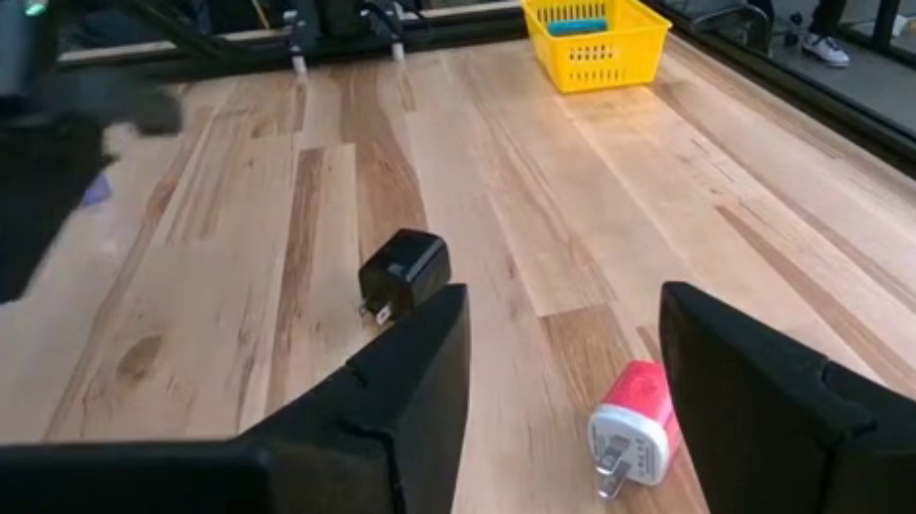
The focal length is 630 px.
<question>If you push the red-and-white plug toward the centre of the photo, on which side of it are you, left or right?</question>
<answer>right</answer>
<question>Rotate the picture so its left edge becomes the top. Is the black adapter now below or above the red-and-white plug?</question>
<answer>above</answer>
